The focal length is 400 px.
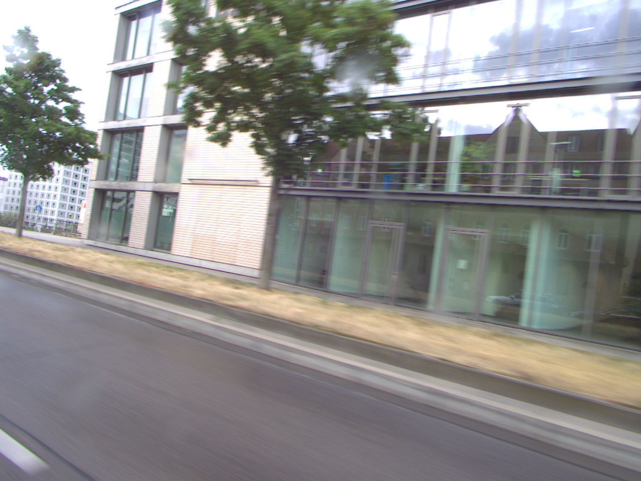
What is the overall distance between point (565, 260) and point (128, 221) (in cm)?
2162

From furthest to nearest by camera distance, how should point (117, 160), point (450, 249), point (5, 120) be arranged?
point (117, 160)
point (5, 120)
point (450, 249)

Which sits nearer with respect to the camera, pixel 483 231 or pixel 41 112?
pixel 483 231

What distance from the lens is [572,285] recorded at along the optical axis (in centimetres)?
1473

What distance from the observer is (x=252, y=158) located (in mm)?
18640

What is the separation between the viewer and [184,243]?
66.7ft

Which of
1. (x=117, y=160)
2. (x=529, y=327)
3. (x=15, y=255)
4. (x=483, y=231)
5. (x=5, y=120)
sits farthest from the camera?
(x=117, y=160)

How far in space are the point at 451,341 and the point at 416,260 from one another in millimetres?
13649

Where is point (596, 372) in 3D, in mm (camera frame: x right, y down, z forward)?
(3830, 1764, 5560)

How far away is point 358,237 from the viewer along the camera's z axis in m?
17.6

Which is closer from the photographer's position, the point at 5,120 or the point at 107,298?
the point at 107,298

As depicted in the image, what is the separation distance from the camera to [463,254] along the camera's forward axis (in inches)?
611

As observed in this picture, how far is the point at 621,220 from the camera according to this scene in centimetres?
1235

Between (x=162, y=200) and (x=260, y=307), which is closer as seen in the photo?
(x=260, y=307)

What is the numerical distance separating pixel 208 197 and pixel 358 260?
26.8 feet

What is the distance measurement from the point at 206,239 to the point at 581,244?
52.9ft

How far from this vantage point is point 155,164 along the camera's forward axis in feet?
72.5

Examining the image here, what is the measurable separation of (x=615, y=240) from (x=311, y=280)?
40.7 feet

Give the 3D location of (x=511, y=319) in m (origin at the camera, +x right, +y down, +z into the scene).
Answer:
(6.25, 2.51, 13.08)

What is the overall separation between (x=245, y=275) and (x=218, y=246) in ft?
7.27

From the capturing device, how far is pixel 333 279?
16733 millimetres

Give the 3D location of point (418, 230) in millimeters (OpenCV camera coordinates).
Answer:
(4834, -486, 19849)

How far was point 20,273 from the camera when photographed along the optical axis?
921cm
